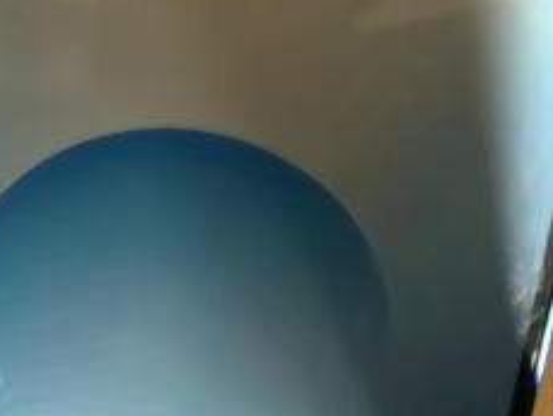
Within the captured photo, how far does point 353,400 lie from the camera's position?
82 mm

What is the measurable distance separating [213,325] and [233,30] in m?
0.029

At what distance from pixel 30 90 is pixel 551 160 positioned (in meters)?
0.047

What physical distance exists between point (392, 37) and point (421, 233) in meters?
0.019

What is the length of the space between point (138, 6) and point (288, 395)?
0.042 m

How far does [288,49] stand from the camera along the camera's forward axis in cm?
6.9

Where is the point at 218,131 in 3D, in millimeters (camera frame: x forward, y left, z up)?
(71, 5, 7)

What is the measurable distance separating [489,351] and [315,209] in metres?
0.023

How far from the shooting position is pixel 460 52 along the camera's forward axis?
0.070 metres

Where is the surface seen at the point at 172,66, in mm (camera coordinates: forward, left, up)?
(68, 9, 12)

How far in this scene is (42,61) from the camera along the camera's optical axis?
6.7 cm

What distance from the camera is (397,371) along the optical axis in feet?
0.266

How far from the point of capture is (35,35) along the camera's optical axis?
67mm

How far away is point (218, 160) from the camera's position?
72mm

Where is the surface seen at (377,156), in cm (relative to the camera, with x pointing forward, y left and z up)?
(7.3, -0.9, 0.5)

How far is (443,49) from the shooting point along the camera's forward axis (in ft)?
0.228

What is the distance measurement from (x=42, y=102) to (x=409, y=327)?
0.041 metres

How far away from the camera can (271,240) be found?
0.246 feet
